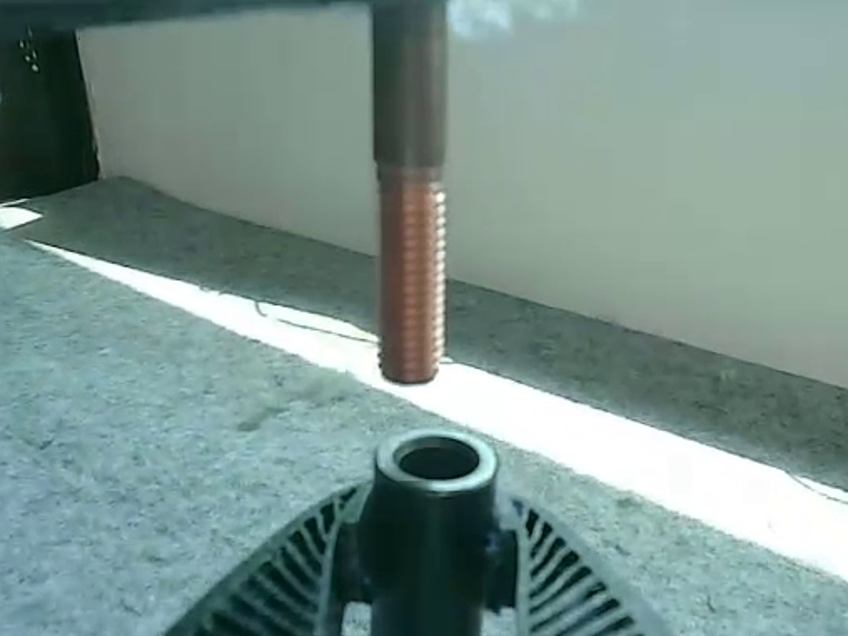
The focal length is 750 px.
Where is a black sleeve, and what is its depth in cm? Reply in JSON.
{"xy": [429, 545], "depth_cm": 10.8}
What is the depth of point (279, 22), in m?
0.57
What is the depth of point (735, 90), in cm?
42.5
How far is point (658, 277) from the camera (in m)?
0.49
